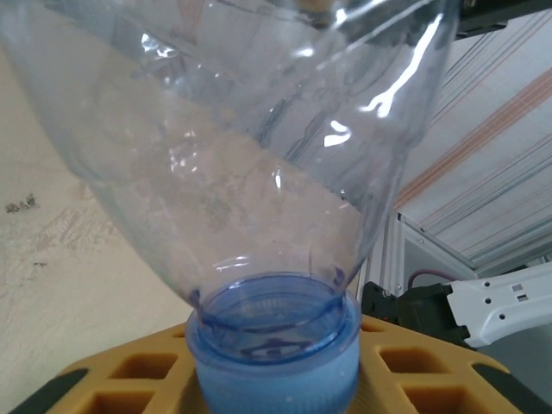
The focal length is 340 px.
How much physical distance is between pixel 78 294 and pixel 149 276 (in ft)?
0.241

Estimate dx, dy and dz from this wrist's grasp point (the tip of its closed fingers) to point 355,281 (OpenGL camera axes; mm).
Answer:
(133, -90, -448)

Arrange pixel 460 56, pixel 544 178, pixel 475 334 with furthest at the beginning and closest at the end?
pixel 544 178
pixel 460 56
pixel 475 334

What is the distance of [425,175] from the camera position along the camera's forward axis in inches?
24.90

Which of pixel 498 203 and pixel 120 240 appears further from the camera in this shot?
pixel 498 203

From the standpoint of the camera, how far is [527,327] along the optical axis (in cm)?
33.1

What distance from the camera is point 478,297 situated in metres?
0.358

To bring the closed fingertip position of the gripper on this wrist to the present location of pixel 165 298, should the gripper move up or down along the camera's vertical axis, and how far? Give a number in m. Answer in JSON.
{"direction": "down", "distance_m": 0.072}

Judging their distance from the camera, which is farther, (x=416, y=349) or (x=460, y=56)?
(x=460, y=56)

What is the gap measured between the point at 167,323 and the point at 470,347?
32.5 centimetres

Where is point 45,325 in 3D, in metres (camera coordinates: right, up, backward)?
(-0.214, -0.114, -0.313)

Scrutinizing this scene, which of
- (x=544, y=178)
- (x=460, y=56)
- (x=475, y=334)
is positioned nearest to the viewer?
(x=475, y=334)

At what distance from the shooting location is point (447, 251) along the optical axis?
708 mm

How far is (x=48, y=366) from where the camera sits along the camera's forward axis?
29.8 cm

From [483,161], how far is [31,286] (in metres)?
0.672

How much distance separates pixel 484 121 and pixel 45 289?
25.27 inches

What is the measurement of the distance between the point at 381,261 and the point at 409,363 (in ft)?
1.803

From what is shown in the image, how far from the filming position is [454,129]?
56.1cm

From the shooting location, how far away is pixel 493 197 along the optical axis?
616 millimetres

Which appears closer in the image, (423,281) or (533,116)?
(533,116)

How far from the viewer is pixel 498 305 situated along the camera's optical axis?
343mm

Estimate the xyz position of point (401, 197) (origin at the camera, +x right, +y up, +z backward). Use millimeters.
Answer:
(261, 16, -680)

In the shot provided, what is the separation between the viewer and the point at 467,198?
2.088 ft

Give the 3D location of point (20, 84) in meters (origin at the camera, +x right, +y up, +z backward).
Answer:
(-0.334, 0.160, -0.440)

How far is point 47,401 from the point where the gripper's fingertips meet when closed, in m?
0.054

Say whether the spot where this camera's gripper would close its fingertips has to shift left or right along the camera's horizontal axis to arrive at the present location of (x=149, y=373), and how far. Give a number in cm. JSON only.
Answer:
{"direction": "left", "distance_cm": 2.8}

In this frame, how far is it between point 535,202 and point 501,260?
0.135 metres
